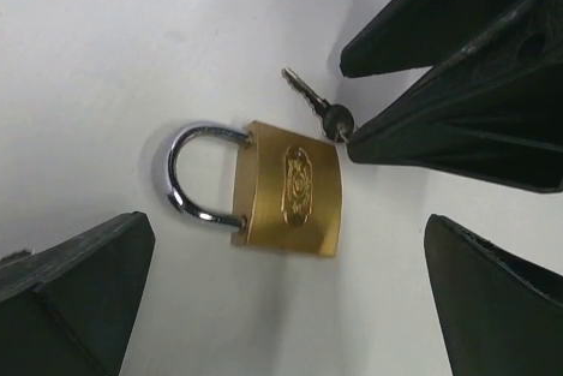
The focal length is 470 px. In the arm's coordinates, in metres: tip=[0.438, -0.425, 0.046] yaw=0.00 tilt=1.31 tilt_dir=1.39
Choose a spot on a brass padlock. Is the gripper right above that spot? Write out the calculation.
Brass padlock: at (288, 196)
Going straight down, the gripper lands at: (260, 231)
Error right in the picture ≈ 0.010 m
Error up in the picture ≈ 0.014 m
Picture right, in the arm's axes = (cos(yaw), sin(yaw)) = (cos(0.00), sin(0.00)) = (1.000, 0.000)
Picture up, in the arm's axes = (-sin(yaw), cos(yaw)) = (0.000, 1.000)
Move = error right × picture right + error up × picture up = 0.010 × (1.000, 0.000) + 0.014 × (0.000, 1.000) = (0.010, 0.014) m
Goal = tip + move = (0.438, -0.425) + (0.010, 0.014) = (0.448, -0.411) m
Distance to move = √(0.010² + 0.014²) = 0.017 m
Lined up (within 0.02 m)? 0.017 < 0.02, so yes
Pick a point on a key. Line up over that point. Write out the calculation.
Key: at (336, 118)
Going straight down, the gripper lands at: (260, 231)
Error right in the picture ≈ 0.042 m
Error up in the picture ≈ 0.061 m
Picture right, in the arm's axes = (cos(yaw), sin(yaw)) = (cos(0.00), sin(0.00)) = (1.000, 0.000)
Picture up, in the arm's axes = (-sin(yaw), cos(yaw)) = (0.000, 1.000)
Move = error right × picture right + error up × picture up = 0.042 × (1.000, 0.000) + 0.061 × (0.000, 1.000) = (0.042, 0.061) m
Goal = tip + move = (0.438, -0.425) + (0.042, 0.061) = (0.480, -0.364) m
Distance to move = √(0.042² + 0.061²) = 0.074 m
Lined up before moving (within 0.02 m)? 0.074 ≥ 0.02, so no
